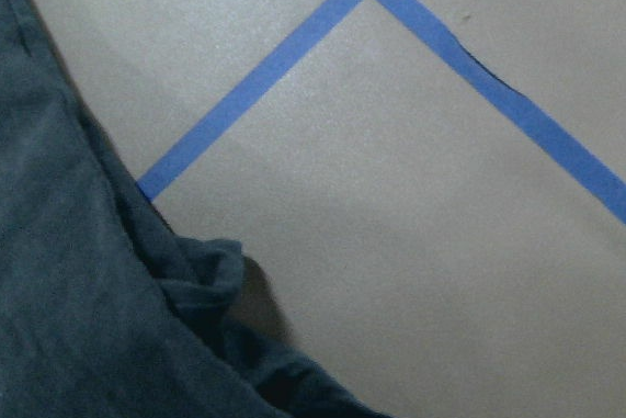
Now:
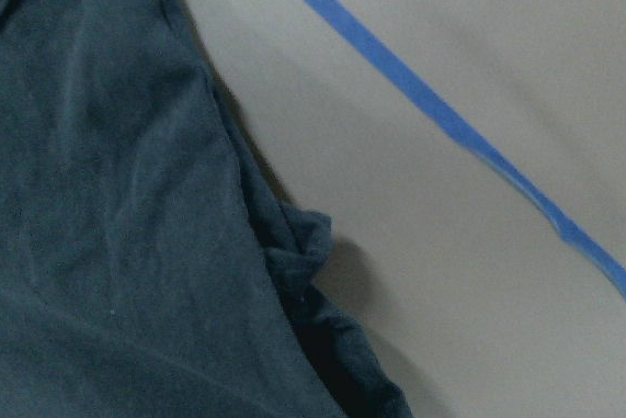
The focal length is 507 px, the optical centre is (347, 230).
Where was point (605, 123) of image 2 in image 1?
out of view
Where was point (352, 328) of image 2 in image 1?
moved
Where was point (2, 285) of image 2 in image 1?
out of view
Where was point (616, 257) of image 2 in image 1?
out of view
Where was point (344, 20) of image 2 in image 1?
out of view
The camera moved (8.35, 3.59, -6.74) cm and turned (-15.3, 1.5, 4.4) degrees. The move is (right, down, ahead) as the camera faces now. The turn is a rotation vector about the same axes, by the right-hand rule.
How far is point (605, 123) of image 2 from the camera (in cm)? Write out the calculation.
Same point in image 1: out of view, so can't triangulate
Depth by eye ≈ 21.6 cm
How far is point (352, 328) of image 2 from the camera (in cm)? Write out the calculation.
Same point in image 1: it moved, so can't triangulate
Depth by eye ≈ 21.7 cm
